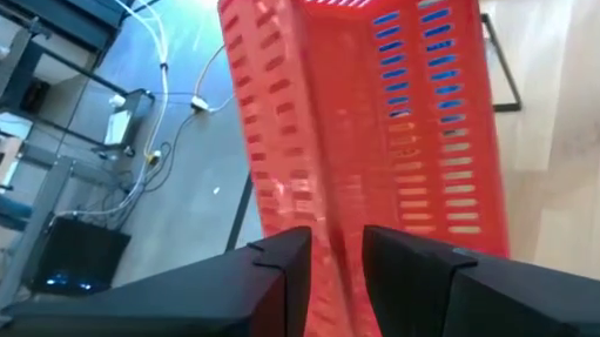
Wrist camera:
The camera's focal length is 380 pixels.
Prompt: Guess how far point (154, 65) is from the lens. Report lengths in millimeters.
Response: 4176 millimeters

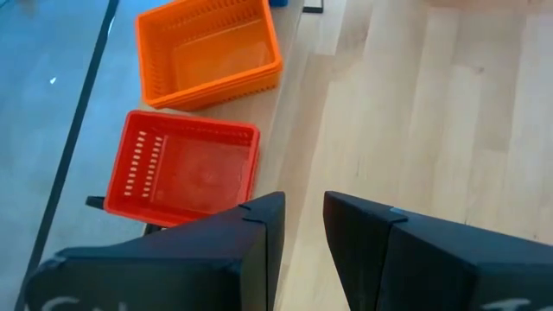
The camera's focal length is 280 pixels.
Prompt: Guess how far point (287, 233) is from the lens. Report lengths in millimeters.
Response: 457 millimeters

